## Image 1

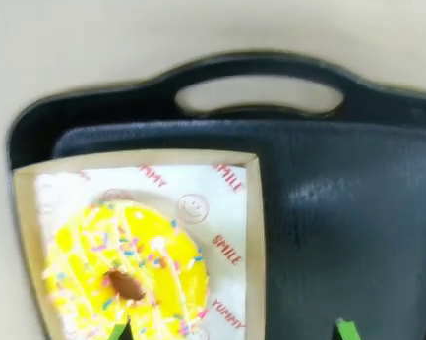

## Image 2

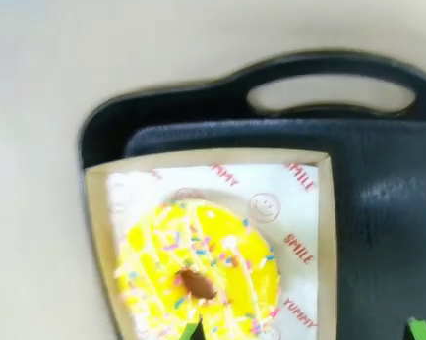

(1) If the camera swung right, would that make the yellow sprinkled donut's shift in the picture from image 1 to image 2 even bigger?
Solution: no
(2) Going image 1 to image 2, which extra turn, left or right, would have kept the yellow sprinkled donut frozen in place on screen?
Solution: right
